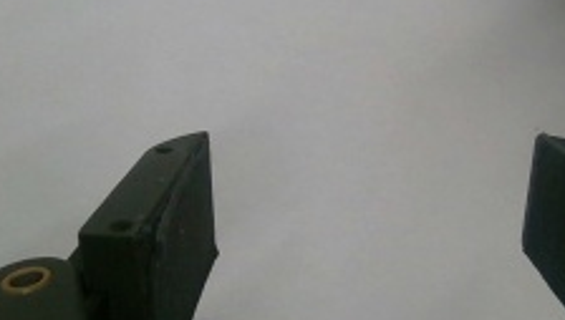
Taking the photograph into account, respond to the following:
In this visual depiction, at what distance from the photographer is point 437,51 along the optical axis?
0.257 m

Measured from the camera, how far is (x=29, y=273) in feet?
0.243

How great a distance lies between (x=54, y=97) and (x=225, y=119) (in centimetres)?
5.6

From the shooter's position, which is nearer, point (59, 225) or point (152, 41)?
point (59, 225)

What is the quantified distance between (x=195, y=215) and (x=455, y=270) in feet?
0.447

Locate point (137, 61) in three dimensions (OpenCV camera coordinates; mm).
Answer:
(-51, -35, 197)

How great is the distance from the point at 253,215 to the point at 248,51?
0.228ft

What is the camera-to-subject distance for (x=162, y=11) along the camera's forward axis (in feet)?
0.695

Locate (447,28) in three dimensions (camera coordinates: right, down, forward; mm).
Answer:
(82, -65, 267)

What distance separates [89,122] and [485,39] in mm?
197

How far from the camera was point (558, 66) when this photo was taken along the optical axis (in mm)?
287

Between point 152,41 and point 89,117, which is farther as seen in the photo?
point 152,41

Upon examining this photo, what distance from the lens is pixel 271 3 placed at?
0.233 metres

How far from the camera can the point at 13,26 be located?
0.187 meters

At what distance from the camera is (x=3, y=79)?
0.580ft

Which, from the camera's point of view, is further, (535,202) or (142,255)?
(535,202)

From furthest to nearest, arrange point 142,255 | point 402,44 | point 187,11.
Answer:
point 402,44, point 187,11, point 142,255

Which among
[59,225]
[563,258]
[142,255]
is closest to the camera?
[142,255]

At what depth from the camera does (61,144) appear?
17.3 centimetres

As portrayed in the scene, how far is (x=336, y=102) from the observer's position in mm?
220

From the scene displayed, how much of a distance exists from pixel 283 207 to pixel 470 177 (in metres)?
0.087

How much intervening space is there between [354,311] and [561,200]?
9.9cm

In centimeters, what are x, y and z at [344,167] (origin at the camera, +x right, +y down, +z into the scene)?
(2.3, 0.3, 20.6)
